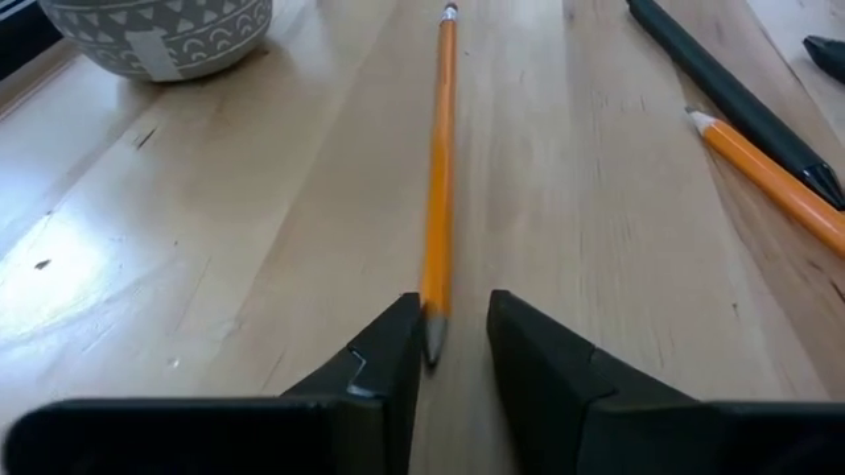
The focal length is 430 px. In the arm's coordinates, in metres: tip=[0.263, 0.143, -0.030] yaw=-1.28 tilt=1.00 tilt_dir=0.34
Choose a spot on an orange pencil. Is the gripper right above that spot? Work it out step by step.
Orange pencil: pixel (806, 206)
Going straight down, the gripper lands at: (464, 315)
Offset right in the image ≈ 0.086 m
Offset up in the image ≈ 0.018 m
Image right, in the arm's axes = (cos(yaw), sin(yaw)) = (cos(-1.28), sin(-1.28)) = (0.287, -0.958)
Image up, in the arm's axes = (-sin(yaw), cos(yaw)) = (0.958, 0.287)
Move = offset right × image right + offset up × image up = 0.086 × (0.287, -0.958) + 0.018 × (0.958, 0.287) = (0.042, -0.077) m
Target = tip + move = (0.263, 0.143) + (0.042, -0.077) = (0.305, 0.066) m
Distance to move = √(0.042² + (-0.077)²) = 0.088 m
Lined up (within 0.02 m)? 0.088 ≥ 0.02, so no
